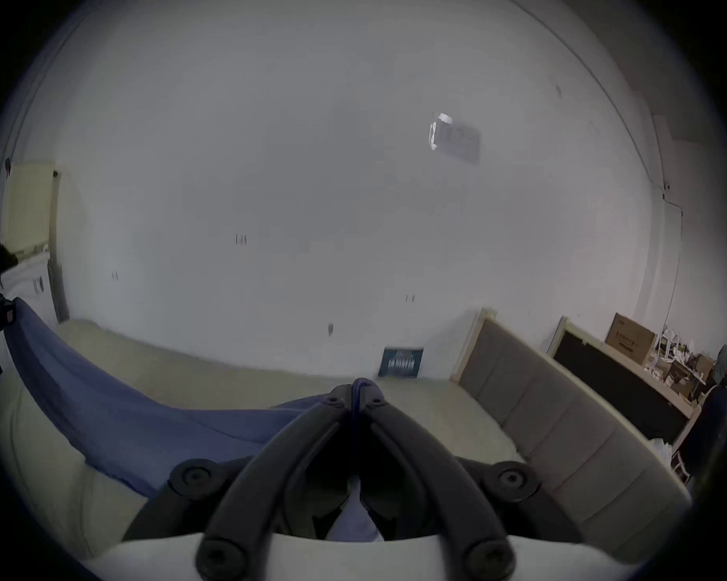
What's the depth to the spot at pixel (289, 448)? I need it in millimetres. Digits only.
57
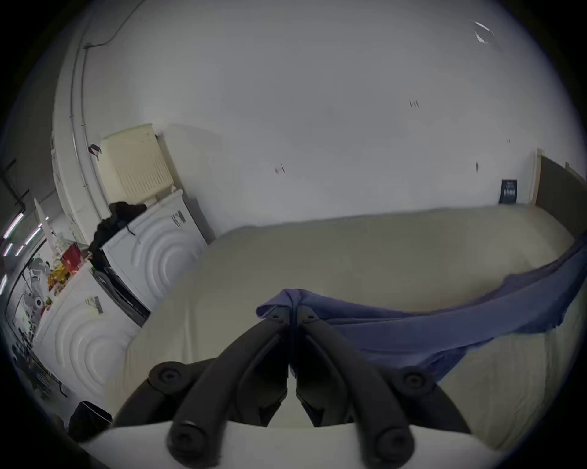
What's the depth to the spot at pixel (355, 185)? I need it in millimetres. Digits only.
718
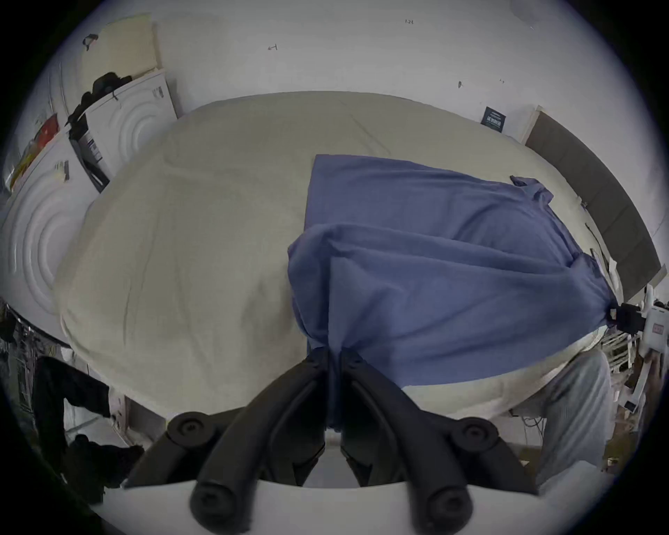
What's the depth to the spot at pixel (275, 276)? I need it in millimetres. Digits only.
178
